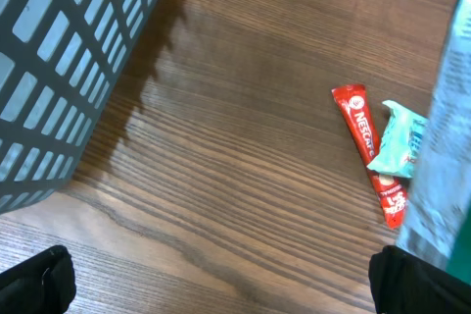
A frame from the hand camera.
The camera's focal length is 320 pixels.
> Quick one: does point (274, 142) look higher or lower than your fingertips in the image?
Higher
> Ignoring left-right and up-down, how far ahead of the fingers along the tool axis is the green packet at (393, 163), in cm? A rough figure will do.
About 20 centimeters
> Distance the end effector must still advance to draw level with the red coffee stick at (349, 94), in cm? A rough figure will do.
About 25 centimeters
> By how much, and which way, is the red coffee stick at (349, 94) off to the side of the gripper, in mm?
Right by 127 millimeters
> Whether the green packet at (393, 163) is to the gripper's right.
Yes
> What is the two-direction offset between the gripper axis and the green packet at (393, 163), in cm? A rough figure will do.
Right by 16 centimeters / down by 7 centimeters
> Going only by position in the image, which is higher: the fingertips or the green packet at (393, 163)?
The green packet at (393, 163)
